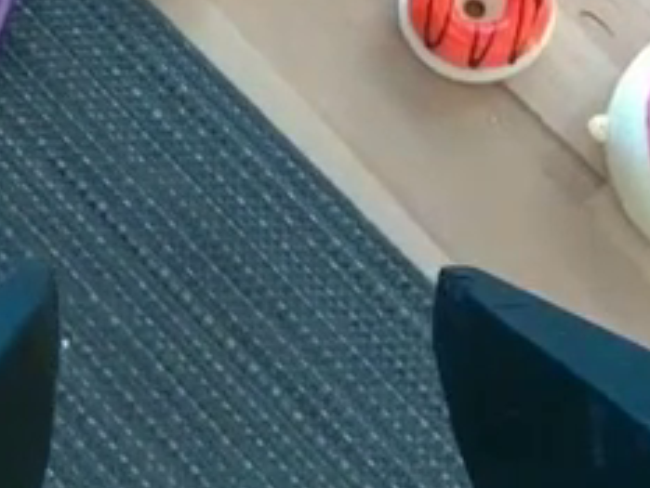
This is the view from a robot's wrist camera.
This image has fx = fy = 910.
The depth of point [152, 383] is 30.0 cm.
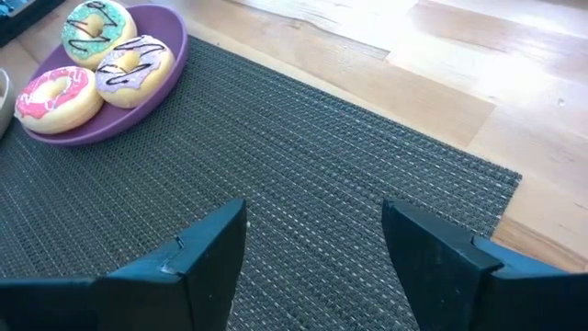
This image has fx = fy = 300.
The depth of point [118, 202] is 25.9 cm.
